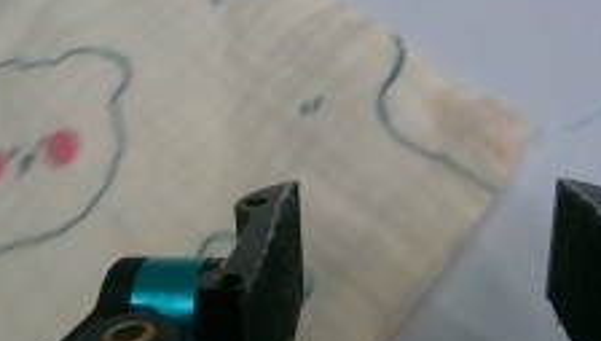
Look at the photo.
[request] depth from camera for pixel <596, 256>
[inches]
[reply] About 3.2 inches
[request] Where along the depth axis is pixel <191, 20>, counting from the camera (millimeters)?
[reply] About 167 millimeters
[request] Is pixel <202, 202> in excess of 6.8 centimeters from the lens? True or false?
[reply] True
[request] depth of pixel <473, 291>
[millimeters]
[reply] About 119 millimeters
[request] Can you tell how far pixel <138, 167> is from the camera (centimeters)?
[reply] About 14.5 centimeters
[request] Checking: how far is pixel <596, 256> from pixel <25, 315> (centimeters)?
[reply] About 11.4 centimeters
